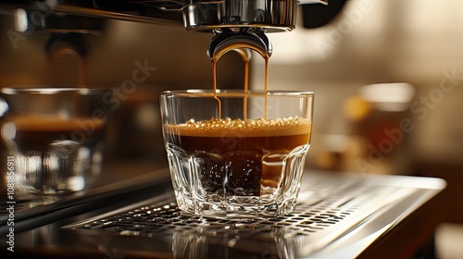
I need the width of the clear glass cup at pixel (236, 149). Give it in cm. A rough figure will do. Format: JSON
Answer: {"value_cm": 7}
What's the camera's distance to the clear glass cup at pixel (236, 149)? Give it in cm. A rough figure will do. Format: JSON
Answer: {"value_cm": 46}
real length of the glass rim at pixel (236, 92)? Give it in cm. A rough figure will do. Format: JSON
Answer: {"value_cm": 8}
Depth to the glass rim at pixel (236, 92), please. Give it in cm. A rough figure will do. Format: JSON
Answer: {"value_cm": 48}
